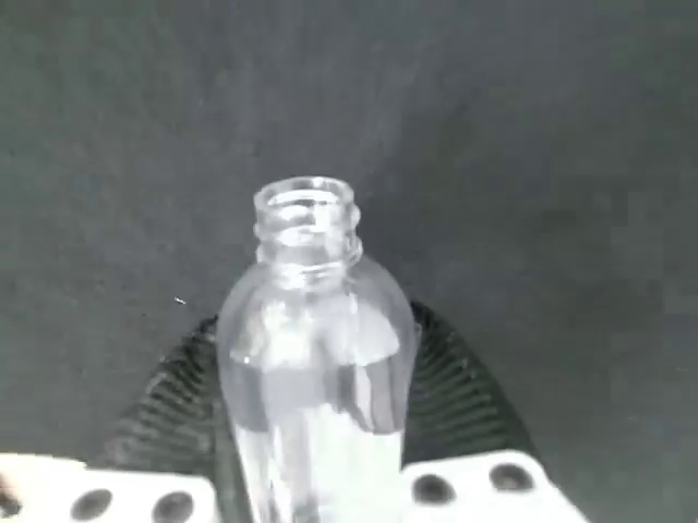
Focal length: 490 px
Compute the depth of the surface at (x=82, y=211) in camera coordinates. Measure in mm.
148 millimeters.
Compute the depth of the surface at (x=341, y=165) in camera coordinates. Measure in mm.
139 millimeters.
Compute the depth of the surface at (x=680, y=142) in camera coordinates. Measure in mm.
131 millimeters.
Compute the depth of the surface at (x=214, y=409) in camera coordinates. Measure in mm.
99 millimeters.
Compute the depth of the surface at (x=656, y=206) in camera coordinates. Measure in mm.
140 millimeters.
